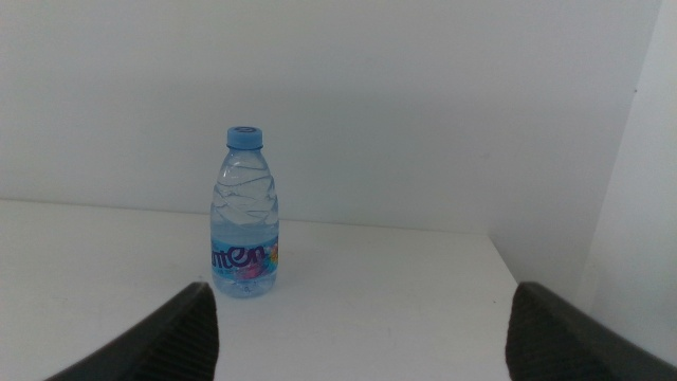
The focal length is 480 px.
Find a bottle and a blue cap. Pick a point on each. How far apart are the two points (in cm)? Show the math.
Bottle: at (245, 223), depth ≈ 44.7 cm
Blue cap: at (245, 137), depth ≈ 43.2 cm
Gap across the image ≈ 7.9 cm
Depth gap = 44.7 - 43.2 = 1.5 cm
Distance = √(gap across the image² + depth gap²) = √(7.9² + 1.5²) = 8.0 cm
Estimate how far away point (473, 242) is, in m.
0.638
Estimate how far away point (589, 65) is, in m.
0.582
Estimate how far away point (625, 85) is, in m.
0.588
